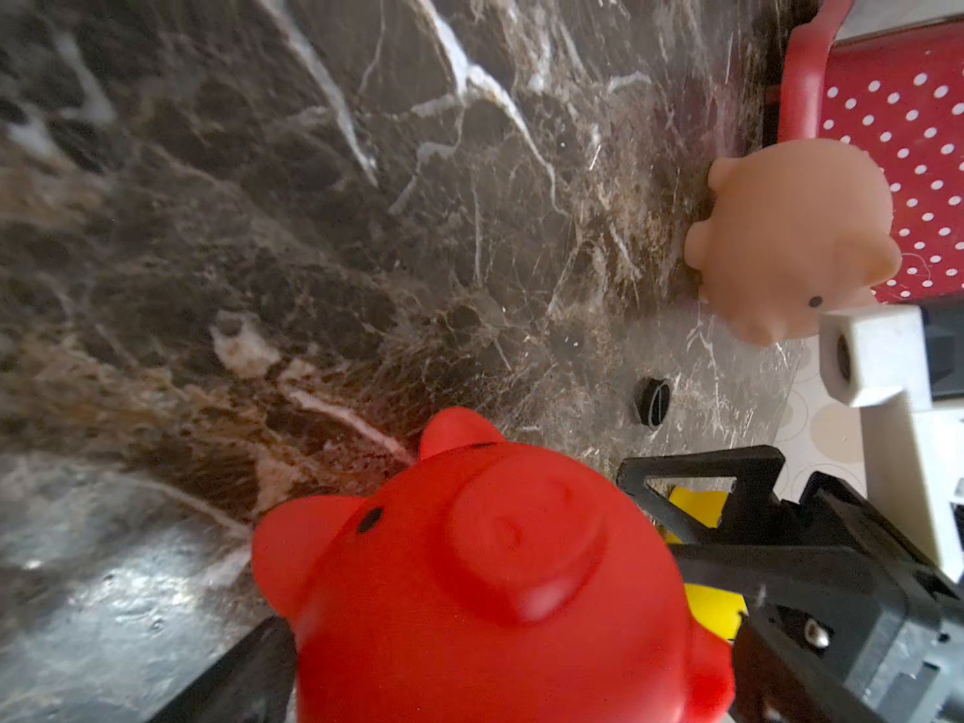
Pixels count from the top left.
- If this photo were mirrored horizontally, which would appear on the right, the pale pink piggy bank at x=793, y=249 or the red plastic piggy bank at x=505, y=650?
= the red plastic piggy bank
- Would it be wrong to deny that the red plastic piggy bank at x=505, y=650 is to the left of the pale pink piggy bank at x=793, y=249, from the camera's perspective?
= yes
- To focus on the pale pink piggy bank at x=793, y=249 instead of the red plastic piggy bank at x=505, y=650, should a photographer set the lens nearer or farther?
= farther
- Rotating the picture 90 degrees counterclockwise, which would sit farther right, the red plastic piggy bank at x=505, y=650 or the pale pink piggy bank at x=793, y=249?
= the red plastic piggy bank
